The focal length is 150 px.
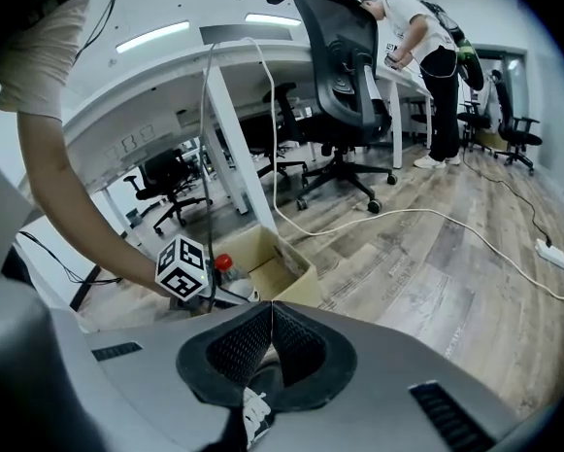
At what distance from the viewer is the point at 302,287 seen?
0.962 ft

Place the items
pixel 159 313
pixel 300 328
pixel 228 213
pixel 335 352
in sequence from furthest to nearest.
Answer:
pixel 228 213, pixel 159 313, pixel 300 328, pixel 335 352

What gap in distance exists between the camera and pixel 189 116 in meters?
0.64

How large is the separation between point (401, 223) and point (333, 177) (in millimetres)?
458

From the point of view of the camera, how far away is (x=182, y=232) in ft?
3.51

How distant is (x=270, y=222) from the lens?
569 mm

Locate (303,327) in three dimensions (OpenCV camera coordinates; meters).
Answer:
(0.011, 0.052, 0.067)

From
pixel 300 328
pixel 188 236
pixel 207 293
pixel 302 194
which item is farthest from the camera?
pixel 188 236

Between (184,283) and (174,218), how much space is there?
1776 mm

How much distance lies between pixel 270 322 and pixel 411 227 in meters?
0.66

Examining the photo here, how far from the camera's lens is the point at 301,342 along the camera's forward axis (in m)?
0.07

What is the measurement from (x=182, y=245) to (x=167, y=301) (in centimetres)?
52.3

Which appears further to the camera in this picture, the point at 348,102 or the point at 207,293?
the point at 348,102

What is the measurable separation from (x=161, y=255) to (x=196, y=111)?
2.888 ft

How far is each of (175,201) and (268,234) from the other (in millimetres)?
1375

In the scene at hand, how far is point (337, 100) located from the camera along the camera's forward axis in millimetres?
440

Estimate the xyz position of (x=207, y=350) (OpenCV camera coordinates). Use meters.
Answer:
(-0.029, 0.050, 0.043)

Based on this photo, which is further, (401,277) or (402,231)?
(402,231)

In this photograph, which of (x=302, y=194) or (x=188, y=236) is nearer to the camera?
(x=302, y=194)

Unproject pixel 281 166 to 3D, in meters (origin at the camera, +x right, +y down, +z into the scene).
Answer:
(-0.008, -0.631, 1.492)

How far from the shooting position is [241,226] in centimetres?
89.0

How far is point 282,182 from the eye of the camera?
1.35m

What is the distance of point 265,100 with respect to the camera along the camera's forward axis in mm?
662
